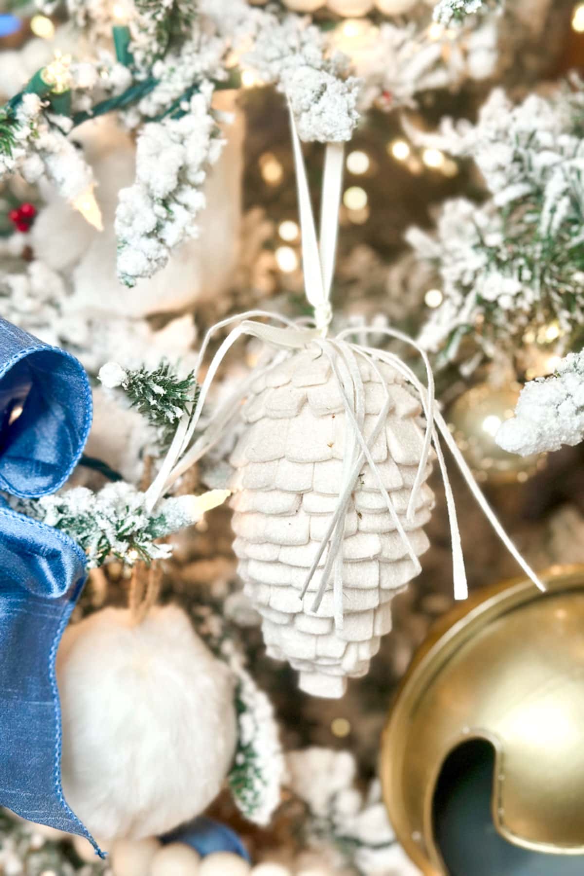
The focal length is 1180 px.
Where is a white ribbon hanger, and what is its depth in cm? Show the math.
Pixel: (346, 386)
Edges: (290, 113), (454, 596)
Span in the image = √((454 - 290)² + (596 - 113)²) = 510 px
Actual span ≈ 16.0 cm
Depth = focal length × actual span / span in the image = 1180 × 16.0 / 510 = 37.0 cm
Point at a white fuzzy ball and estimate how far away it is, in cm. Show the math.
Pixel: (143, 722)
Edges: (127, 611), (146, 835)
Span in the image = √((146 - 127)² + (835 - 611)²) = 225 px
Actual span ≈ 7.5 cm
Depth = focal length × actual span / span in the image = 1180 × 7.5 / 225 = 39.3 cm
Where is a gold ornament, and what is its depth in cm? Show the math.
Pixel: (483, 430)
Edges: (471, 388), (508, 483)
Span in the image = √((508 - 471)² + (483 - 388)²) = 102 px
Actual span ≈ 3.8 cm
Depth = focal length × actual span / span in the image = 1180 × 3.8 / 102 = 44.0 cm
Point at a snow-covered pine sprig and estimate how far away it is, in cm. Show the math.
Pixel: (117, 520)
Edges: (12, 507), (224, 500)
Span in the image = √((224 - 12)² + (507 - 500)²) = 212 px
Actual span ≈ 6.6 cm
Depth = focal length × actual span / span in the image = 1180 × 6.6 / 212 = 36.7 cm
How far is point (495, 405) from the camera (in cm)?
44.4
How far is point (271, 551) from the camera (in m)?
0.360
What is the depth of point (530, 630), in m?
0.423
